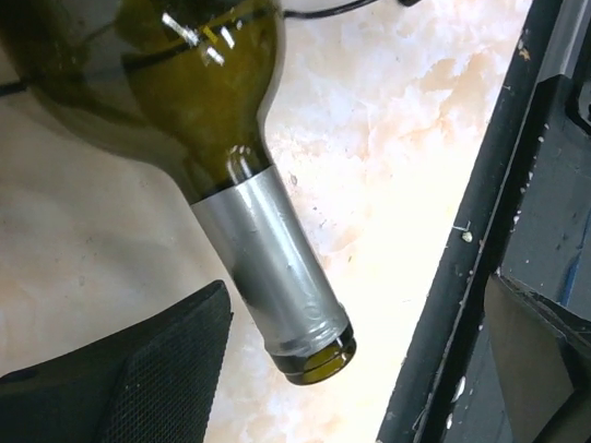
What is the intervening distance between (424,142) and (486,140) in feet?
0.17

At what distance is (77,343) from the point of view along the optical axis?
18.1cm

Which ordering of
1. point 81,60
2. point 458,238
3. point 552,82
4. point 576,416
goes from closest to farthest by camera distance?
point 576,416 < point 81,60 < point 458,238 < point 552,82

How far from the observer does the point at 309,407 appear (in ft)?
0.71

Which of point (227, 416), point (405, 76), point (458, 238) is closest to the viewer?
point (227, 416)

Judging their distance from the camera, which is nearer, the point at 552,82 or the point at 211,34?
the point at 211,34

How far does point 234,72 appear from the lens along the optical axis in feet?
0.43

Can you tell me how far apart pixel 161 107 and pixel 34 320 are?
0.321ft

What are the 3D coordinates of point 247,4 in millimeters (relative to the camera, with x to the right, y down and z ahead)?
(-12, -58, 129)

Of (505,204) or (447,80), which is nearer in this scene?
(447,80)

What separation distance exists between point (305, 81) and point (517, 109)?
15.1 centimetres

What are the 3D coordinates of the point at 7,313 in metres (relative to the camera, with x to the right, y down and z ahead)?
(-0.096, 0.031, 0.173)

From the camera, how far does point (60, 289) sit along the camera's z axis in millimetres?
179

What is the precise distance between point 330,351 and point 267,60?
91 mm

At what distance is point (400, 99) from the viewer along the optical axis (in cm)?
23.7

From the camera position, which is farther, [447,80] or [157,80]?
[447,80]

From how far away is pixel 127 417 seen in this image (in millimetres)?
85

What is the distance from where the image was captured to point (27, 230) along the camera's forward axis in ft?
0.58

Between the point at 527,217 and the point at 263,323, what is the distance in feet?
0.64

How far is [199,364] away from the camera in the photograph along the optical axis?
0.396 feet

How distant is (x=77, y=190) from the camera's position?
0.595ft

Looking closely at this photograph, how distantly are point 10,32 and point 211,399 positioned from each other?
0.337 feet

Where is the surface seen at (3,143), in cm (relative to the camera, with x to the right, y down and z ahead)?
(-9.7, -2.6, 17.3)
